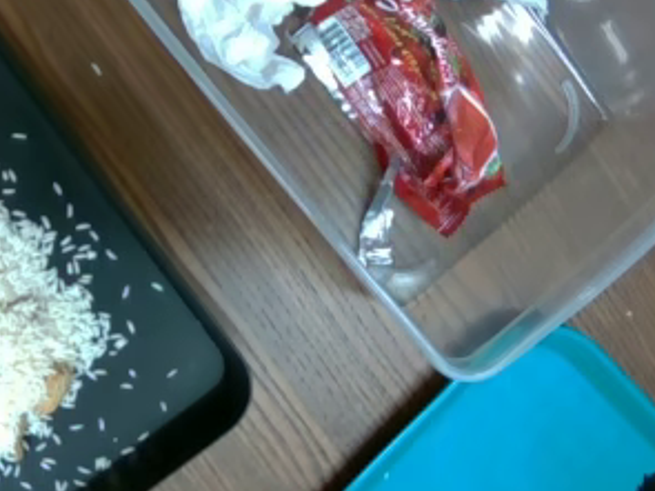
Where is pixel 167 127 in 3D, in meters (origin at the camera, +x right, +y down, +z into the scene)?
(-0.080, -0.058, 0.355)

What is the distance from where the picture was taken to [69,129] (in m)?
0.343

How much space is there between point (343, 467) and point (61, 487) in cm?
14.6

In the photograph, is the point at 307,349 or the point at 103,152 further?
the point at 307,349

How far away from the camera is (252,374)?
373 mm

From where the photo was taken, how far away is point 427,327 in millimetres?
392

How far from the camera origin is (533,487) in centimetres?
40.9

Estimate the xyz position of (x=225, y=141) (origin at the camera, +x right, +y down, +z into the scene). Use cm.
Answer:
(-5.2, -5.3, 36.2)

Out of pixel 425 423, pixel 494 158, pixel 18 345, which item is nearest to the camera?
pixel 18 345

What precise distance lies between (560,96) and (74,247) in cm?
26.7

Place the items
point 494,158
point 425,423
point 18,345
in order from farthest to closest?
point 425,423
point 494,158
point 18,345

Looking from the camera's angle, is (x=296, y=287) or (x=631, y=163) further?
(x=631, y=163)

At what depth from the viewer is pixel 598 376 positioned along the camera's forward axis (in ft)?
1.336

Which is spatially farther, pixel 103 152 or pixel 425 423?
pixel 425 423

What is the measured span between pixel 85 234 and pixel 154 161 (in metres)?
0.049

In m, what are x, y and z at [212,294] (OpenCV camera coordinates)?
(-0.059, 0.025, 0.367)

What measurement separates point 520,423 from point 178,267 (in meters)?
0.206

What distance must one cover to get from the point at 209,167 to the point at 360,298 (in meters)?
0.104

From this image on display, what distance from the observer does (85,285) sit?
35.0cm

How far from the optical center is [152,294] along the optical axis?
35.7 cm

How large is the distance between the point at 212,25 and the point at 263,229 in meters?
0.103

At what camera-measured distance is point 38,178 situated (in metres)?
0.341

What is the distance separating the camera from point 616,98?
38.6 cm
